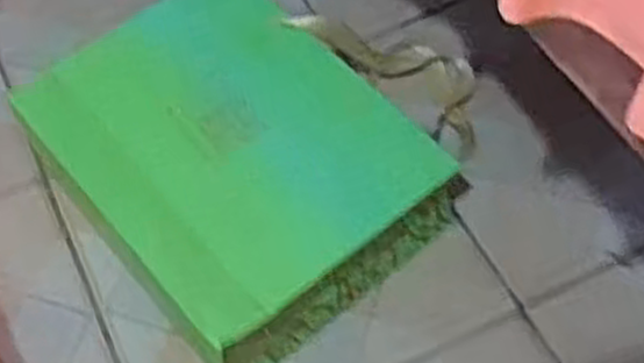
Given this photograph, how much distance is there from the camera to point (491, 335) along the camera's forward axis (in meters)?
0.72

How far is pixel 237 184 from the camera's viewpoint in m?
0.69

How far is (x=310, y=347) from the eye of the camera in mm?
701

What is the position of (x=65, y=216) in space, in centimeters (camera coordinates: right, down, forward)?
(-22.5, 3.1, 78.1)

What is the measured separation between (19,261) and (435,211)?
352 mm

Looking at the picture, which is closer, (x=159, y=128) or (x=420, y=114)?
(x=159, y=128)

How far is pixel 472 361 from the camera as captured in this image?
713 mm

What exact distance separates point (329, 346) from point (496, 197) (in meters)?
0.19

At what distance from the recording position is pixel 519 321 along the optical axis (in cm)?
72.5

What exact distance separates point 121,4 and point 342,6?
226 mm

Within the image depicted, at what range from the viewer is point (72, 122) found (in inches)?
28.72

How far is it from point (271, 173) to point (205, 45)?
136 millimetres

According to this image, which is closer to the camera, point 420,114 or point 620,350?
point 620,350

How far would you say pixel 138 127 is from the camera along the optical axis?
28.44 inches

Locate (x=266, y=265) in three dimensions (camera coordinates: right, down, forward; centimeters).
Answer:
(-4.0, 6.1, 65.6)

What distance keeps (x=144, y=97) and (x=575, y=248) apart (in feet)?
1.20

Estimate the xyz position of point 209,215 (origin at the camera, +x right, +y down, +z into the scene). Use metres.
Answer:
(-0.085, 0.026, 0.679)

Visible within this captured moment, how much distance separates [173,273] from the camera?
2.149 feet

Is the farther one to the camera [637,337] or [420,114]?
[420,114]

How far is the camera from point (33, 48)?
889 mm

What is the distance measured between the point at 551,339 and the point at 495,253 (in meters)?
0.08
